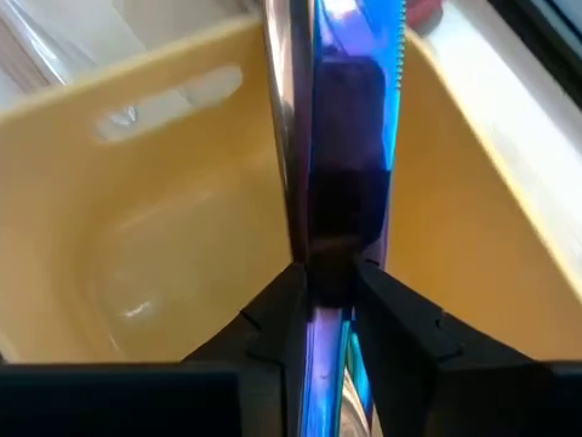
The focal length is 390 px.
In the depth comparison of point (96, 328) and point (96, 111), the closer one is point (96, 111).
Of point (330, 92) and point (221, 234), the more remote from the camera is point (221, 234).
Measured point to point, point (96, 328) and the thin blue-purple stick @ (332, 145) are 13 centimeters apart.
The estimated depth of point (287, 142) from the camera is 10 centimeters.
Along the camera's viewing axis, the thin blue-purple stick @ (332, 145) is 9 centimeters out.
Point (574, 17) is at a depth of 23 centimeters.
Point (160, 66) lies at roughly 11 centimeters from the camera.
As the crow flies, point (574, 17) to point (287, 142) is 23 centimeters.
